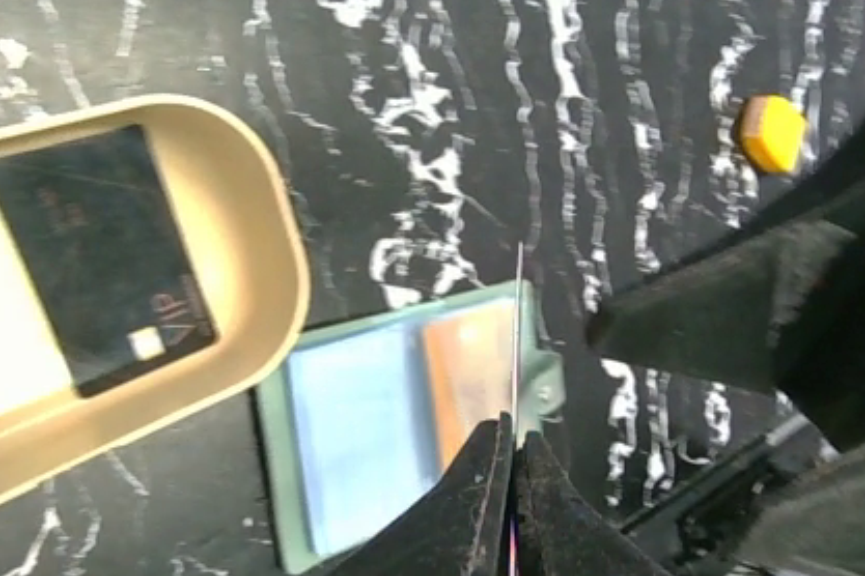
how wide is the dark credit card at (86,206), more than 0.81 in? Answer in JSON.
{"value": true}
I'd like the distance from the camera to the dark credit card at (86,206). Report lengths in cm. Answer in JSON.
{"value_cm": 27.5}
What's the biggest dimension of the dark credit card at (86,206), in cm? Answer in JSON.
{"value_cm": 8.3}
